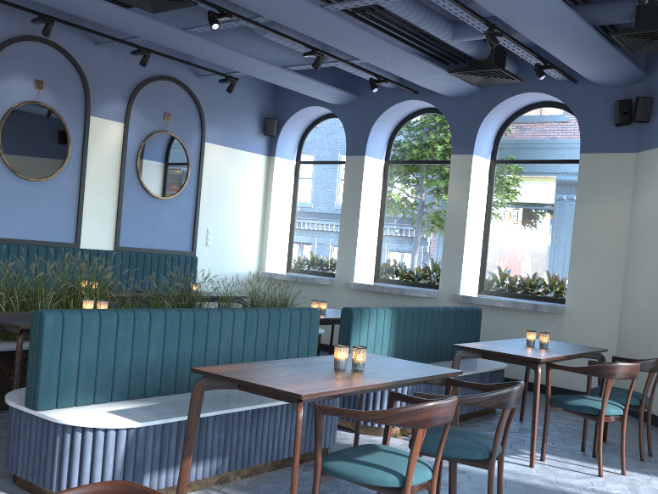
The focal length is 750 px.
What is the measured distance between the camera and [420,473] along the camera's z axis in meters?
3.19

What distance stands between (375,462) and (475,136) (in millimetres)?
6491

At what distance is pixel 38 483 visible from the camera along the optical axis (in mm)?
3701

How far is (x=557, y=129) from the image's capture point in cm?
899

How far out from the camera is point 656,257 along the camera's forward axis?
7.35m

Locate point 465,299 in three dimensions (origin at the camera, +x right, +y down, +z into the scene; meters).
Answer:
(1.59, 0.61, 8.70)

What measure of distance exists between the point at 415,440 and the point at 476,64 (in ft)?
19.9

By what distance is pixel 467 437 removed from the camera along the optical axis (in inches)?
150

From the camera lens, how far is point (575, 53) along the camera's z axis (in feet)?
23.0

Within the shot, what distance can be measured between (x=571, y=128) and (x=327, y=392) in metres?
6.61

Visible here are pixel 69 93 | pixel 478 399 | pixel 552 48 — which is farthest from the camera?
pixel 69 93

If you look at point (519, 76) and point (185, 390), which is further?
point (519, 76)

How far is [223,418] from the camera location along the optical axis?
412 cm

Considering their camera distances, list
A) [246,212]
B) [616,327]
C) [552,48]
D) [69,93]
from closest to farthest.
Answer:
[552,48], [616,327], [69,93], [246,212]

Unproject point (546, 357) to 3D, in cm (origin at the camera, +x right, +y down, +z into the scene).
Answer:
(154, 78, 530)

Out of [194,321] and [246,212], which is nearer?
[194,321]

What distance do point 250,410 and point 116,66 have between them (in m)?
5.94

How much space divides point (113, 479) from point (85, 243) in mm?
5555

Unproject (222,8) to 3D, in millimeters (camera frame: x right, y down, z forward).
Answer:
(-965, -2154, 6896)

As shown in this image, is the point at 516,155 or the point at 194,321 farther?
the point at 516,155

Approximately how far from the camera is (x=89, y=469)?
11.8 ft

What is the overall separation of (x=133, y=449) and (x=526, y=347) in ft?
11.0

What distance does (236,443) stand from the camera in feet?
13.8
